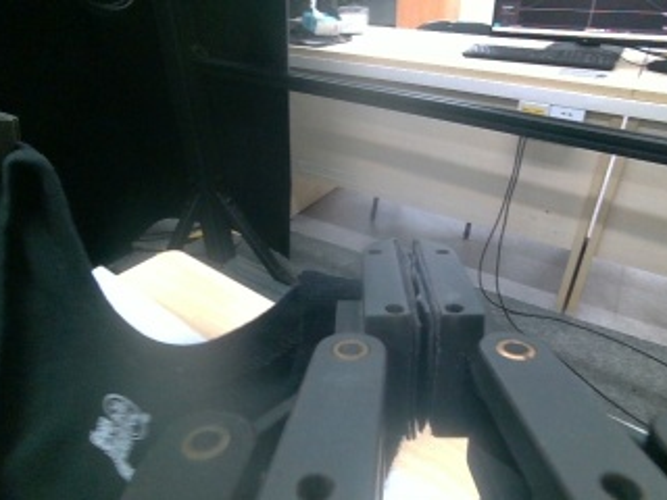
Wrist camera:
How much deeper does the spot at pixel column 384, row 111 sit in the image than the spot at pixel column 586, row 184 in m?
0.25
distance camera the spot at pixel column 394, row 148
(Unit: m)
1.50
In three-dimensional space, how far apart are the spot at pixel column 517, row 161 and the spot at pixel column 340, row 51 in m?
0.65
Camera-to-spot at pixel column 517, row 161 range in m?
1.26
How far is the spot at pixel column 457, row 205 located from the spot at pixel column 394, row 148 in m?
0.28
